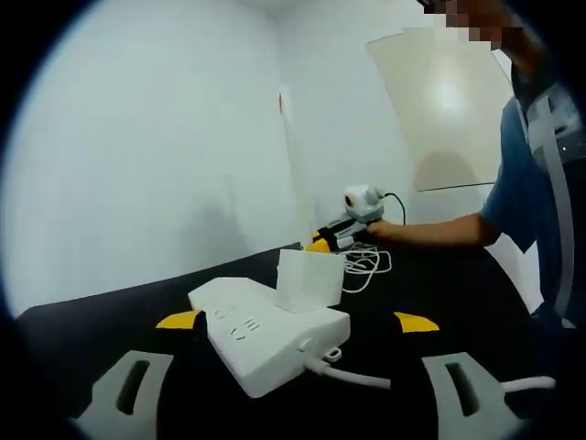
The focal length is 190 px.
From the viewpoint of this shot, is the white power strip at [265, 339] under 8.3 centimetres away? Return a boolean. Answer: False
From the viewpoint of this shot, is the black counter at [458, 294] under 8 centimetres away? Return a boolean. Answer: False
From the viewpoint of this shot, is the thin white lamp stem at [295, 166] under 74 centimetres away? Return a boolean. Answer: True
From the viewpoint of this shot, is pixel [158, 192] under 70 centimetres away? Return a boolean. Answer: True
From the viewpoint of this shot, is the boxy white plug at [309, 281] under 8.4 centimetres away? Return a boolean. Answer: False
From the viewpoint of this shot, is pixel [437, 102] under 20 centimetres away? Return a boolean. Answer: False
